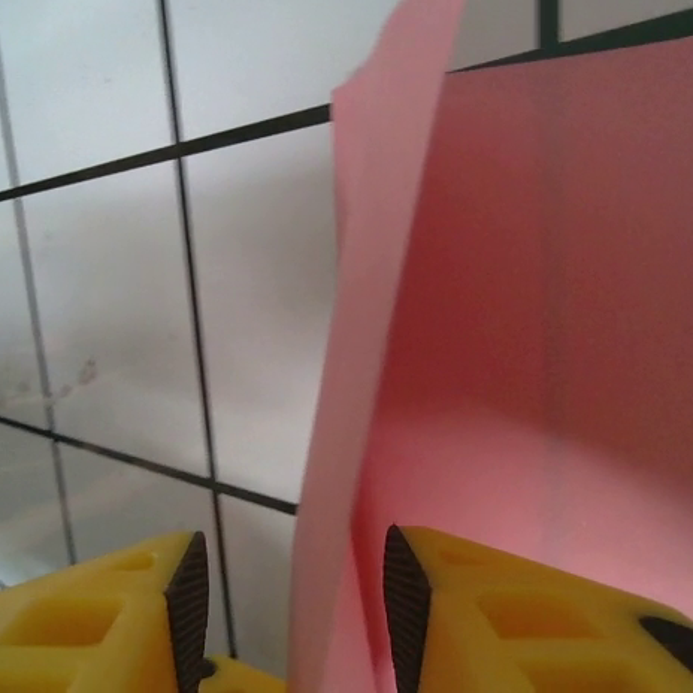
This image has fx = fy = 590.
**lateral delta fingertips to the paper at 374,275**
0.018 m right

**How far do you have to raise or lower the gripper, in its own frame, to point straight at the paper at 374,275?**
0.027 m up

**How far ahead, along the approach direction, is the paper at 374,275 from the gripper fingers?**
~0.055 m

